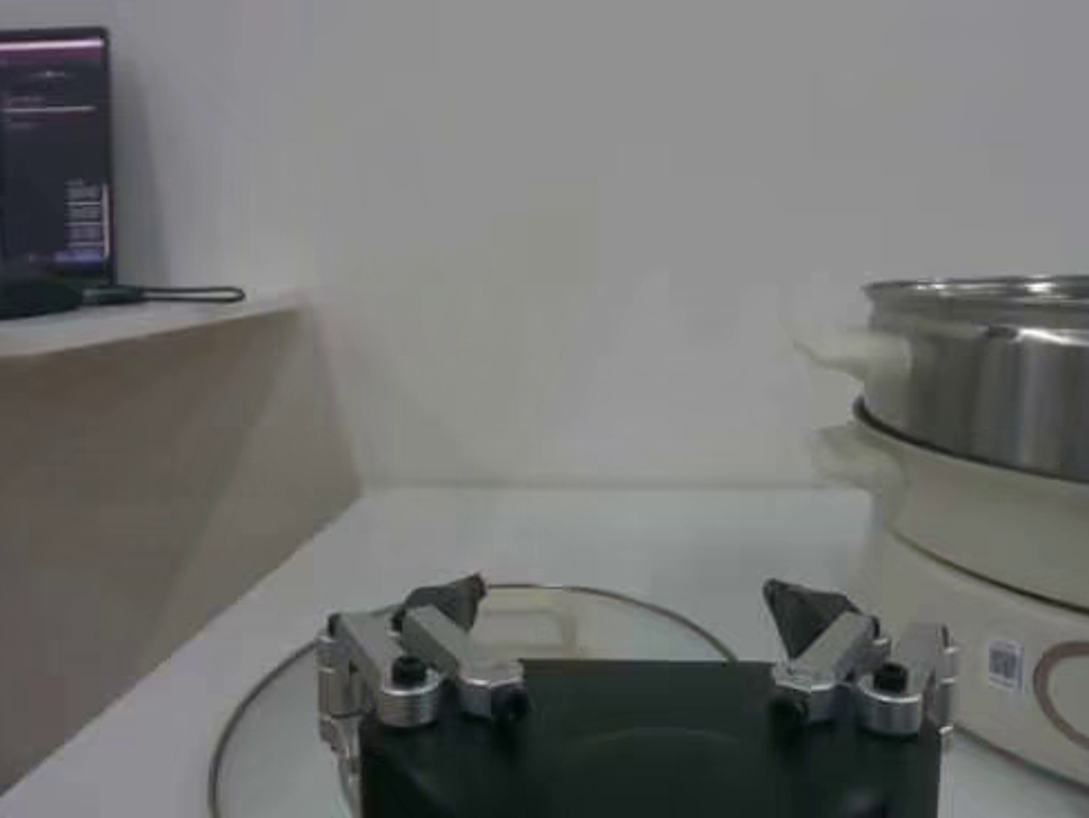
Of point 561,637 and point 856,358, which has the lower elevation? Point 561,637.
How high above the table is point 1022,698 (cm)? 4.4 centimeters.
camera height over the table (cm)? 25.8 centimeters.
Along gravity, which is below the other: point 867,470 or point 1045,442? Point 867,470.
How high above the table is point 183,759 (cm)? 0.0 centimeters.
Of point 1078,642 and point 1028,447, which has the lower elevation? Point 1078,642.
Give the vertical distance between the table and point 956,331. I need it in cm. 21.1 centimeters.
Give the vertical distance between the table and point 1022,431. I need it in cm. 17.1 centimeters.
